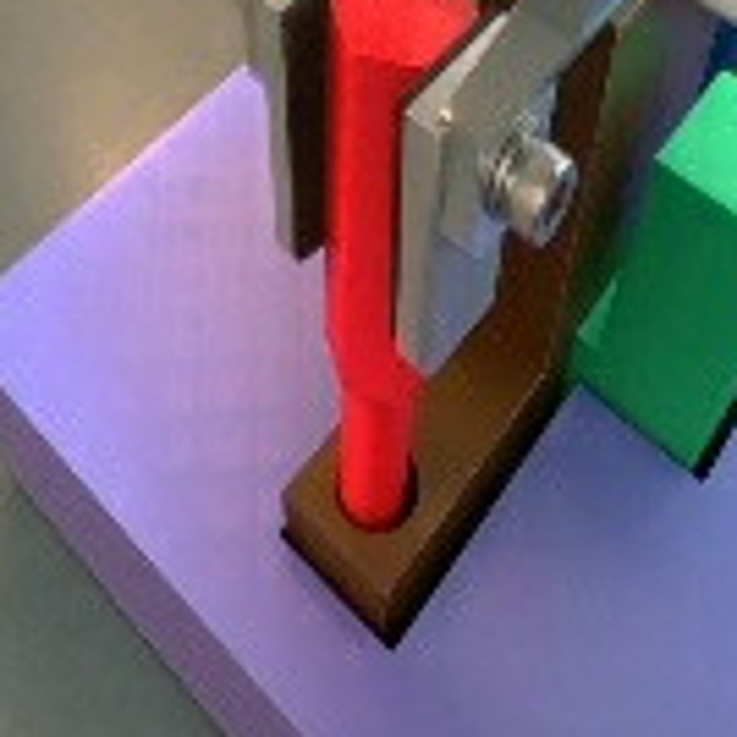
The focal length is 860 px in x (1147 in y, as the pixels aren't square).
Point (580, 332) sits 21.0 centimeters from the camera.
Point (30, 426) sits 20.8 centimeters from the camera.
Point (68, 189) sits 32.0 centimeters from the camera.
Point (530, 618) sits 18.6 centimeters from the camera.
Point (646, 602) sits 18.9 centimeters from the camera.
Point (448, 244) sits 12.6 centimeters from the camera.
